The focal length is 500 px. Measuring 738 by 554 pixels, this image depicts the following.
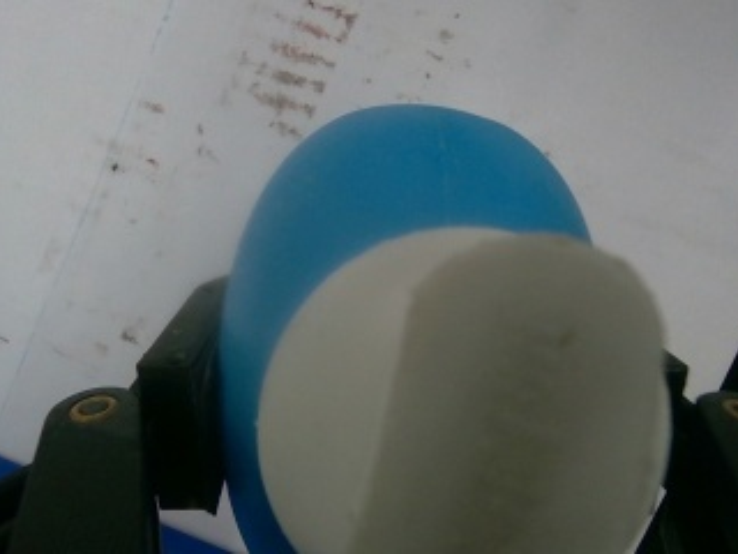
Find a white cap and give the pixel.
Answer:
(471, 393)

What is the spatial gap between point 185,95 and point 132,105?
0.95 inches

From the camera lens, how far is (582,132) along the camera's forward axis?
23.0 cm

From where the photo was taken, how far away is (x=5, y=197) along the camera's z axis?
215 mm

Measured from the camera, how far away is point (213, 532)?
0.230 meters

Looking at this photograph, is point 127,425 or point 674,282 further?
point 674,282

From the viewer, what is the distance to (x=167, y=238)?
0.220 metres

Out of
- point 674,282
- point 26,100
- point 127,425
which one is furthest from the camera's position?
point 674,282

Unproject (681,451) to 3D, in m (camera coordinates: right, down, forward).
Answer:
(0.045, 0.025, 0.074)

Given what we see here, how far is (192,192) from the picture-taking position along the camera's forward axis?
220 millimetres

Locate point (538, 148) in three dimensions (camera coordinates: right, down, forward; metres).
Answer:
(0.076, -0.057, 0.229)

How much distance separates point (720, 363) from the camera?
241mm

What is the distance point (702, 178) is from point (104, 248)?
0.893 feet

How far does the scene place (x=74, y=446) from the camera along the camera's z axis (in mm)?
61

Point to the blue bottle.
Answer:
(390, 195)

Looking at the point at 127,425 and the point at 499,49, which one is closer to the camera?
the point at 127,425

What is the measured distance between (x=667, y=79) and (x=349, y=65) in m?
0.142

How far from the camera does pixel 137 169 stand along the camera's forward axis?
21.8 cm

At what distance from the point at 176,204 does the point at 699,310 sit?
24.4cm
